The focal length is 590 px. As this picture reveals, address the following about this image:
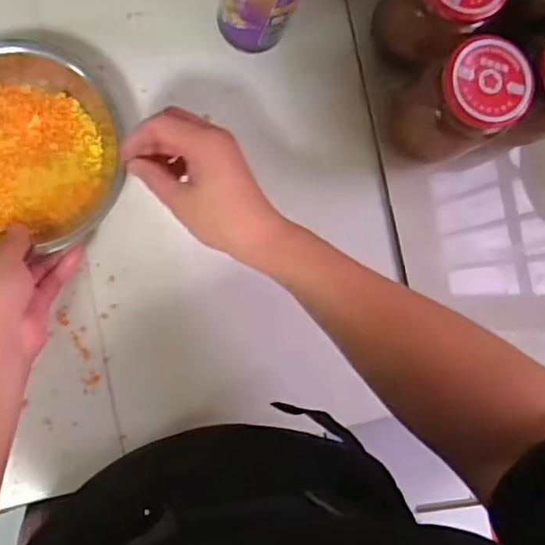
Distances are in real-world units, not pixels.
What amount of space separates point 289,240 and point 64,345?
241 millimetres

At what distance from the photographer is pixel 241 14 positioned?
503 millimetres

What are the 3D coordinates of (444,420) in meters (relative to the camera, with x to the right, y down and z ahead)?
(0.105, 0.092, 0.376)

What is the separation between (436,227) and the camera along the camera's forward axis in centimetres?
212.4

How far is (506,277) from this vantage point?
1825 mm

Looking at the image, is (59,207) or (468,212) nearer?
(59,207)

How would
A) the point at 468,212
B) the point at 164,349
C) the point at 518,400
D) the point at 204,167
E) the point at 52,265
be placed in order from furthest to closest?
the point at 468,212, the point at 164,349, the point at 52,265, the point at 204,167, the point at 518,400

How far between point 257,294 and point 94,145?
0.20 m

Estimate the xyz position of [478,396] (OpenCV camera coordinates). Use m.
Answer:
(0.120, 0.073, 0.358)

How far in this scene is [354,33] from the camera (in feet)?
1.94

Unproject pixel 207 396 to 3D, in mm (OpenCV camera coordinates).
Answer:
(-60, 113, 538)

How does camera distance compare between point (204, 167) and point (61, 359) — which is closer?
point (204, 167)

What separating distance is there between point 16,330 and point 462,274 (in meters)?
1.85

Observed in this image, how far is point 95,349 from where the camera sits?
51.8 cm

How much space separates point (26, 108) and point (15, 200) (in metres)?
0.08

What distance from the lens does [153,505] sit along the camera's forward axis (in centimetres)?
35.4

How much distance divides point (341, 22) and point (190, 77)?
16.4 centimetres

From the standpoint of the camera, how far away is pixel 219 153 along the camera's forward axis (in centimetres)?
40.5

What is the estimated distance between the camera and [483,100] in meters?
0.47

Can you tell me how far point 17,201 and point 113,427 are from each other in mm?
214

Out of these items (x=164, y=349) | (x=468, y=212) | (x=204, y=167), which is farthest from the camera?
(x=468, y=212)

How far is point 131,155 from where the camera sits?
1.418 feet
